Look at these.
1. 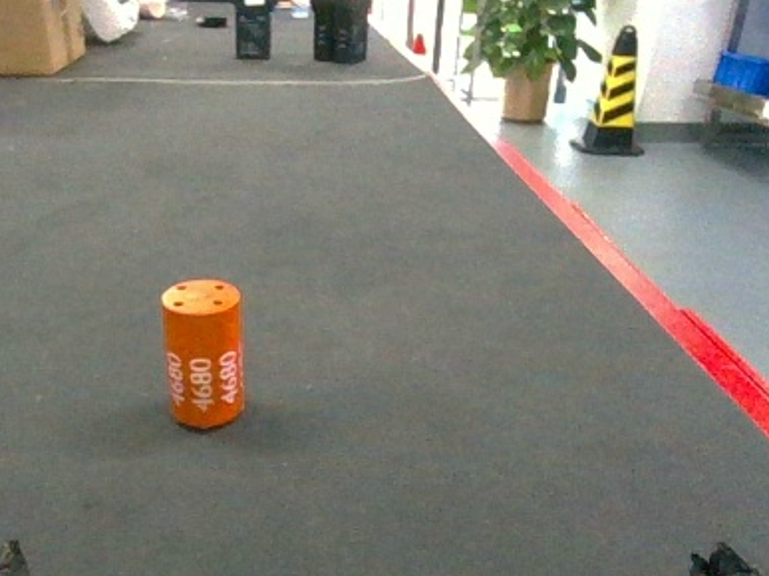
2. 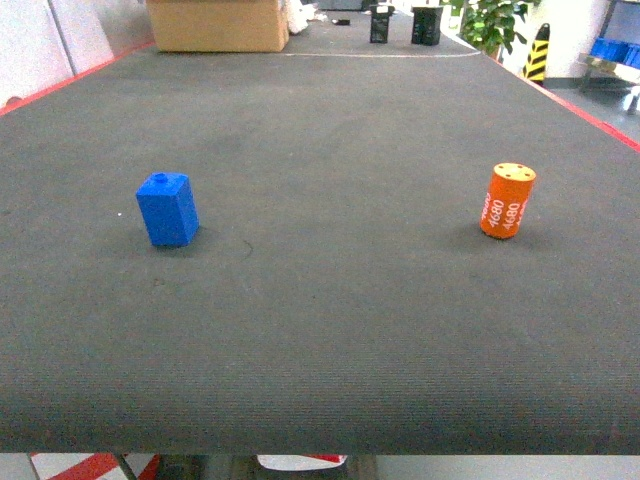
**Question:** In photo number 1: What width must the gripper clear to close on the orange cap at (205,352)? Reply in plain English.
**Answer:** 4.2 cm

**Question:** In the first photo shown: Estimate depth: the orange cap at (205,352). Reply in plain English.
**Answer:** About 44.1 cm from the camera.

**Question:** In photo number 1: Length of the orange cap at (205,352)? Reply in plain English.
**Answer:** I'd put the orange cap at (205,352) at 8.7 cm.

